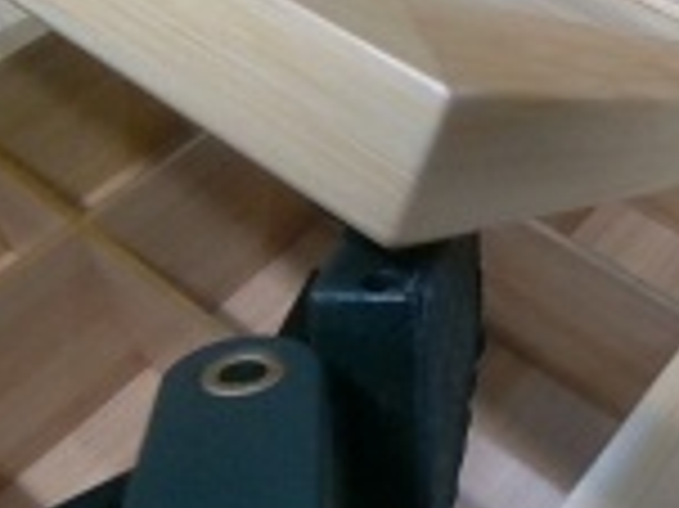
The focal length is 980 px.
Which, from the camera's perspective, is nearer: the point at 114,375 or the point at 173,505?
the point at 173,505

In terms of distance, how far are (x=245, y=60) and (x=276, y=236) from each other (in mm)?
236

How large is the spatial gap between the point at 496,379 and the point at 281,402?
0.752ft

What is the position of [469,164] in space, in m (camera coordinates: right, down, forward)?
(0.011, -0.007, 0.080)

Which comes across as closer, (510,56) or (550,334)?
(510,56)

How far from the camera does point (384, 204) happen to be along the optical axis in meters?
0.08

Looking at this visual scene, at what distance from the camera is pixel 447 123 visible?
0.07 m

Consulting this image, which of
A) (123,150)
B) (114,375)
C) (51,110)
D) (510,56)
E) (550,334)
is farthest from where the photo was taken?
(123,150)

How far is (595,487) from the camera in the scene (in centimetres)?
19.6

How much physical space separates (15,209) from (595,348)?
0.552 ft

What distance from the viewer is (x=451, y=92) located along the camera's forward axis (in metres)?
0.07

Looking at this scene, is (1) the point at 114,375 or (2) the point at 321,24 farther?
(1) the point at 114,375

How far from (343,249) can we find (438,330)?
1.1cm

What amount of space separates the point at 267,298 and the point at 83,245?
2.85 inches

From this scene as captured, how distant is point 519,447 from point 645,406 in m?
0.08

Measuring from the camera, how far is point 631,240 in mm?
312

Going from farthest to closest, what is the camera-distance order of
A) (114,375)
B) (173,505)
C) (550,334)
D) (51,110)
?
(51,110)
(114,375)
(550,334)
(173,505)

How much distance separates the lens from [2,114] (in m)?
0.31

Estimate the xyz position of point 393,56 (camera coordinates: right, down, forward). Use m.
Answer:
(0.004, -0.016, 0.077)

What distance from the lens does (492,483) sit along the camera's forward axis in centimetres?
27.4

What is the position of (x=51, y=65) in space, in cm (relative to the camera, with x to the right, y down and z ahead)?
(-8.4, -5.8, 31.4)

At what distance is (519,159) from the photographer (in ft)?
0.28

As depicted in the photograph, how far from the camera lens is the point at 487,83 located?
7.9 centimetres
